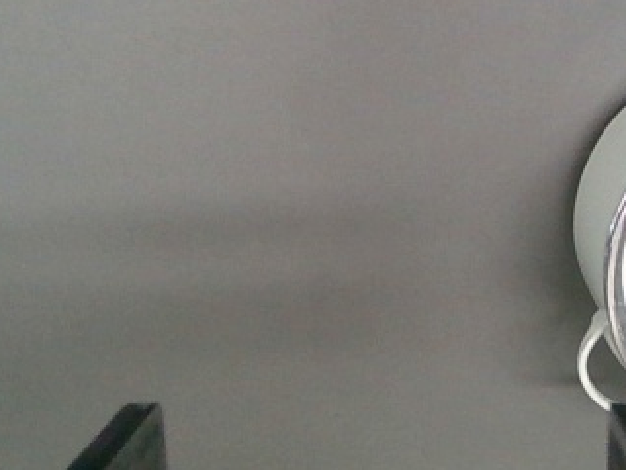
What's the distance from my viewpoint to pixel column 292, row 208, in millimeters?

617 mm

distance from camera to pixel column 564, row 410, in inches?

24.9 in

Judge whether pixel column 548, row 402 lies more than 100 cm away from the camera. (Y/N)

N

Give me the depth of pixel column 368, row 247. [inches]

24.3 in

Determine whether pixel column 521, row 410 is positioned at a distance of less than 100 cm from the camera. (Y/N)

Y

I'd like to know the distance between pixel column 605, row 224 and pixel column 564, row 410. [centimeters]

22.9 cm

